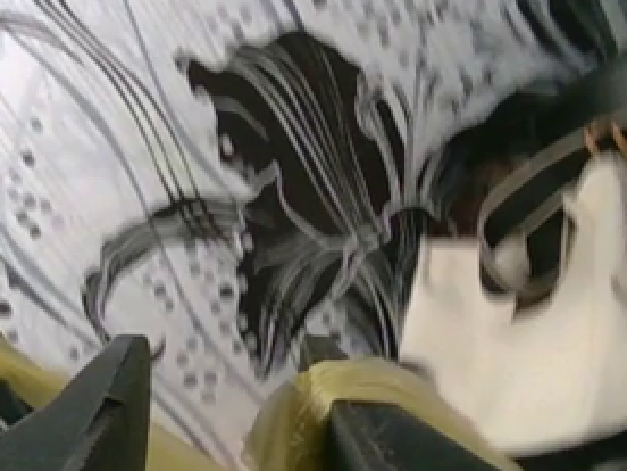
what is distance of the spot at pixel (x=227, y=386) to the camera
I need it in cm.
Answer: Roughly 84.3 centimeters from the viewpoint.
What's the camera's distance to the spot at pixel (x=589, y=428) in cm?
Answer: The depth is 65.6 centimeters.
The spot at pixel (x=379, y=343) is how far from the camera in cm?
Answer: Roughly 89.4 centimeters.
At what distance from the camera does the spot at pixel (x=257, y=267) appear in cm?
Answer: I'd estimate 81.8 centimeters.
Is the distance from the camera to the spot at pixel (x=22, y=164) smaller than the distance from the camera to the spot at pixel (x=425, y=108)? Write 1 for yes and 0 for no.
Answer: 1
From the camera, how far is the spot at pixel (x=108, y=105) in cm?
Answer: 71.5 centimeters, roughly.
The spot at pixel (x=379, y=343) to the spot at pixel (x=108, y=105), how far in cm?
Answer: Around 37.7 centimeters.
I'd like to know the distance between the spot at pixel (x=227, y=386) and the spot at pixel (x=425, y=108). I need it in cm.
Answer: Approximately 33.5 centimeters.
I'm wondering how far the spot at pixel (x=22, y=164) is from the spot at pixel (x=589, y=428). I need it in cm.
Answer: Looks like 49.9 centimeters.
